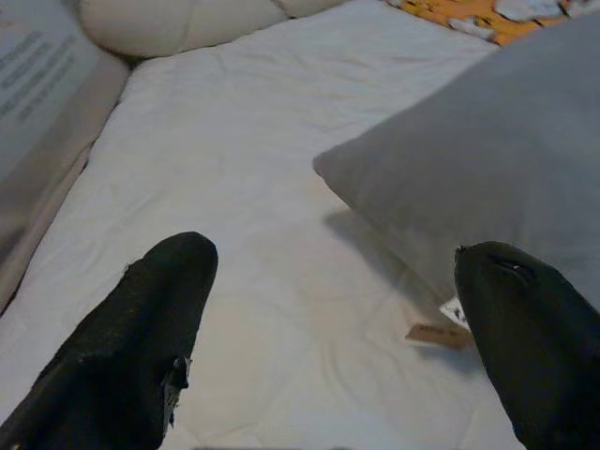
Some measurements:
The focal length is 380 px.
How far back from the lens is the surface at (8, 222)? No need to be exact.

48 cm.

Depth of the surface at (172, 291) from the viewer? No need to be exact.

7 cm.

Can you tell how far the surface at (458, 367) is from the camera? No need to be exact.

28 cm.

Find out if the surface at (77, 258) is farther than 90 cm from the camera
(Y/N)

N.

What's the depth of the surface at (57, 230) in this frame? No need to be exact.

51 cm.

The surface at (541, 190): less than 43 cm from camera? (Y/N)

Y.

